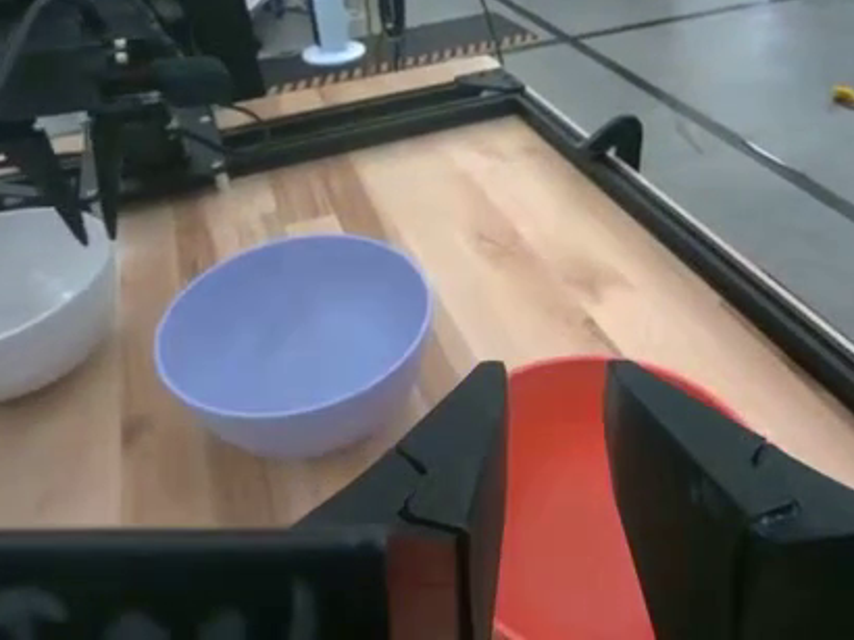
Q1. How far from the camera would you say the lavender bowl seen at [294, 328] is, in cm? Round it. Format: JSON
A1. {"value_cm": 44}

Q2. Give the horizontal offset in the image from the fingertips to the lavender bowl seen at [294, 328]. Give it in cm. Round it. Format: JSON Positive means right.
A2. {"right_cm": -14}

